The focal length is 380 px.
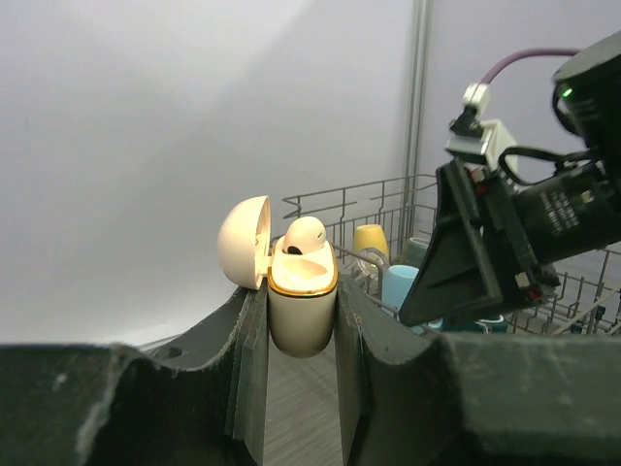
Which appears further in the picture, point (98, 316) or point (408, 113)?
point (408, 113)

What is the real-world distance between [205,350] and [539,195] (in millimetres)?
255

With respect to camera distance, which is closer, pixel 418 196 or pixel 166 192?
pixel 166 192

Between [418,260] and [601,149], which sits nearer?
[601,149]

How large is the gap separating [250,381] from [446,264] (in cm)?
20.6

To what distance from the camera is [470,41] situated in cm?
82.1

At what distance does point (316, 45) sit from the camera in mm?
751

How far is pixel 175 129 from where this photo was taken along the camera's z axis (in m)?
0.633

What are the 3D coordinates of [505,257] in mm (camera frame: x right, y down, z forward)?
(133, 15, 259)

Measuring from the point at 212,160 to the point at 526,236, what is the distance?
0.558 meters

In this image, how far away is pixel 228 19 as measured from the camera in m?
0.638

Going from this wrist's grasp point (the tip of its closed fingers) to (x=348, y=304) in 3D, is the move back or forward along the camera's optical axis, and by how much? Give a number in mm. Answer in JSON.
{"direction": "back", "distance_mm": 42}

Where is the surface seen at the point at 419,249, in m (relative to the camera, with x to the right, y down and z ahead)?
(0.216, 0.030, 0.762)

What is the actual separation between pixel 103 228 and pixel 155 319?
0.195m

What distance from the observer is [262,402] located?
0.123 metres

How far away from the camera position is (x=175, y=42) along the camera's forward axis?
0.597 meters

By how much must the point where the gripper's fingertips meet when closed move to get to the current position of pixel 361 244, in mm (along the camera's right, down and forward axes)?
(112, 1, 681)

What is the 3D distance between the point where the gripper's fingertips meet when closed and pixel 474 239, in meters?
0.146

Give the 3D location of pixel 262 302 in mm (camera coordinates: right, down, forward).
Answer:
(-15, 20, 114)

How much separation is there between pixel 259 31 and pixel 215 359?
724 mm

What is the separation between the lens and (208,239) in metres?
0.721

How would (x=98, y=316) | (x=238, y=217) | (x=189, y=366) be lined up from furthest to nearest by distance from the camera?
(x=98, y=316)
(x=238, y=217)
(x=189, y=366)

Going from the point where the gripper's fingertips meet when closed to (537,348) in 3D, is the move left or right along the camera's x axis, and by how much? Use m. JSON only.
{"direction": "right", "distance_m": 0.024}

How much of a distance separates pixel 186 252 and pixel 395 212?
53.3 cm

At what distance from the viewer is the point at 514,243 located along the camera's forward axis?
0.250m

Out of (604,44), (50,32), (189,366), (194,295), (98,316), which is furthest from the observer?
(194,295)

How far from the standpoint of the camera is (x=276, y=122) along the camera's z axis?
742mm
